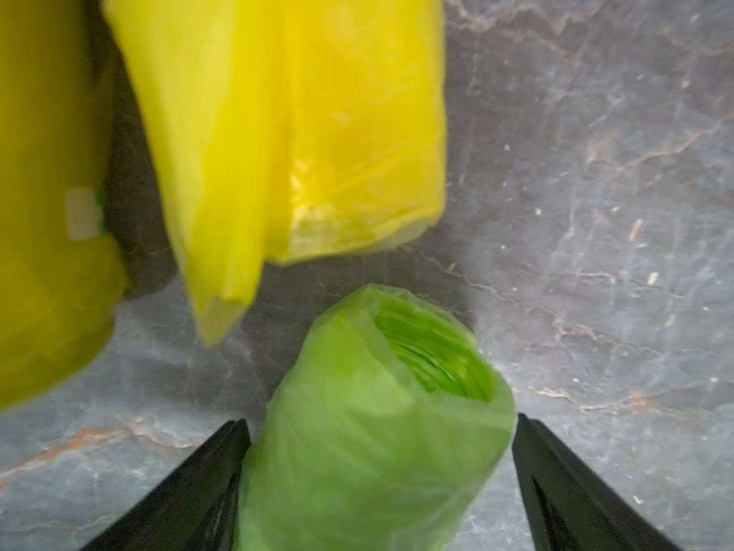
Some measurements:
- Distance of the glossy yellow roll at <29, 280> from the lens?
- approximately 2.1 inches
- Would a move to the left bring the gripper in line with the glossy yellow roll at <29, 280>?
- yes
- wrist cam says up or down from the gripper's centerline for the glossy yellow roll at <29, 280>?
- up
